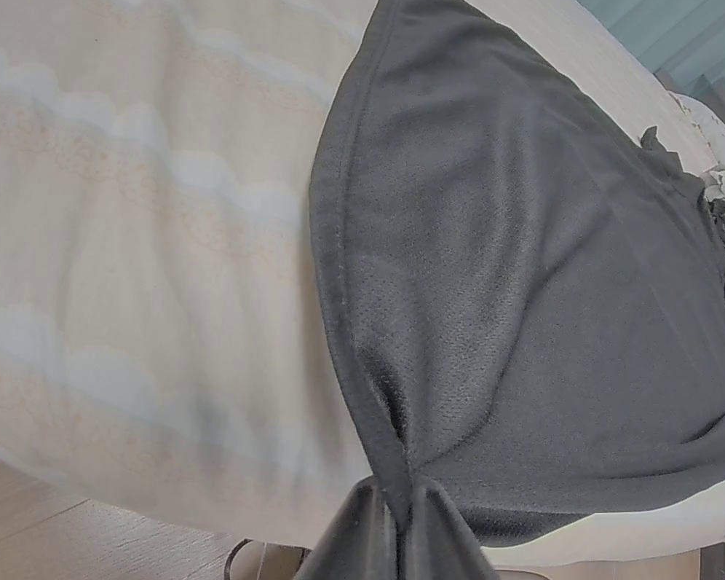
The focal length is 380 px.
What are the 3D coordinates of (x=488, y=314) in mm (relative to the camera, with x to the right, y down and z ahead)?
(51, 10, 147)

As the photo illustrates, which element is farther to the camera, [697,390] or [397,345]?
[697,390]

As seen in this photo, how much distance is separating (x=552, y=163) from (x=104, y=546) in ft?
2.037

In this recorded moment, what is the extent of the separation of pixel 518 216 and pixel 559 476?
12.6 centimetres

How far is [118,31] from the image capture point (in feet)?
0.428

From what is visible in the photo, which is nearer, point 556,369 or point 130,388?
point 130,388

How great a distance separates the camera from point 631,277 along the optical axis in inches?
8.81

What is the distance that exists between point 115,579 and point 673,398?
0.608 meters

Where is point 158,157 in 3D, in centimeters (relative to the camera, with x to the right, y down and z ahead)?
(-7.2, -4.6, 12.0)

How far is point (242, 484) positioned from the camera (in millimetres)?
107

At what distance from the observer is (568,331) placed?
17.2 centimetres

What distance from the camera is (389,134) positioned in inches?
6.78

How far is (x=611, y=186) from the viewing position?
27.7cm

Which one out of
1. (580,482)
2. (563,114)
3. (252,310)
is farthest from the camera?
(563,114)

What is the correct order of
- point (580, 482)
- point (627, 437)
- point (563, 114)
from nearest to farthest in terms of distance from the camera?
point (580, 482) < point (627, 437) < point (563, 114)

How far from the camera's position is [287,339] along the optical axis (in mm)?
119

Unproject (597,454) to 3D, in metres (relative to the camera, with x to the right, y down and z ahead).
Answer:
(0.109, 0.078, 0.148)

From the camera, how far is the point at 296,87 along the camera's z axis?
16.5cm

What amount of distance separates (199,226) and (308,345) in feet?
0.173

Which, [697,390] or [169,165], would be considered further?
[697,390]

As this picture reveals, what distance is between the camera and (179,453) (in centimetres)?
10.0

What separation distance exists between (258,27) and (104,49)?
81 millimetres

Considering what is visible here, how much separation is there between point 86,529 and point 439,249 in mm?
529
